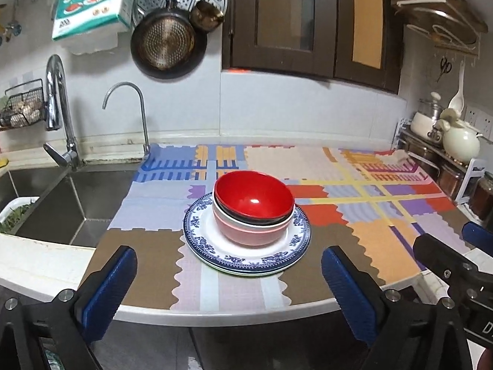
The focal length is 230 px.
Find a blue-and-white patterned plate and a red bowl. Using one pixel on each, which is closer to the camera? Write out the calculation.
Blue-and-white patterned plate: pixel (230, 258), depth ≈ 31.4 cm
Red bowl: pixel (251, 194), depth ≈ 37.3 cm
Compare the depths: 31.4 < 37.3
Answer: blue-and-white patterned plate
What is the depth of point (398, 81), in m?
0.701
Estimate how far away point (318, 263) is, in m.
0.331
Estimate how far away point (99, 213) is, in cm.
69.1
